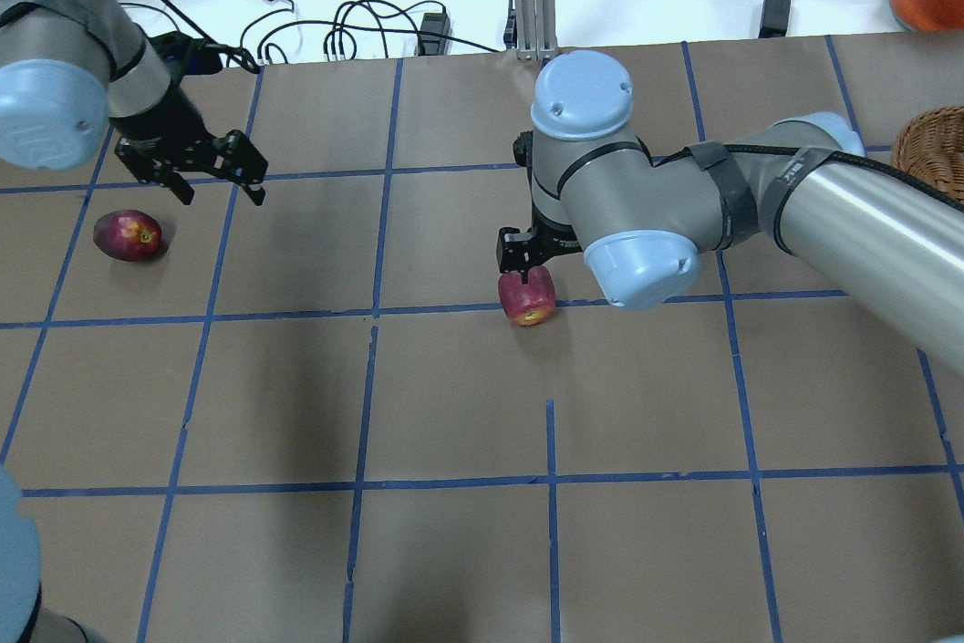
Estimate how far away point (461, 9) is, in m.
1.236
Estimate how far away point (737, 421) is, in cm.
80.3
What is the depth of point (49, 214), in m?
0.995
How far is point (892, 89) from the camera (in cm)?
99.7
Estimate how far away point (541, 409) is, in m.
0.826
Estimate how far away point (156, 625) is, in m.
0.742
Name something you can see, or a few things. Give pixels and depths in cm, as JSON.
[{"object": "aluminium frame post", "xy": [535, 6], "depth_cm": 97.3}, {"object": "black power brick", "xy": [776, 10], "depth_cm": 116.1}]
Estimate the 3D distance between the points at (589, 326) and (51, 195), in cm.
88.6
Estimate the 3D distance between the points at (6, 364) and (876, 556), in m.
1.176
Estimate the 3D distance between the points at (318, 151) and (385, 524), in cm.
59.9
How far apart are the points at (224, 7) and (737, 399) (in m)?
1.247
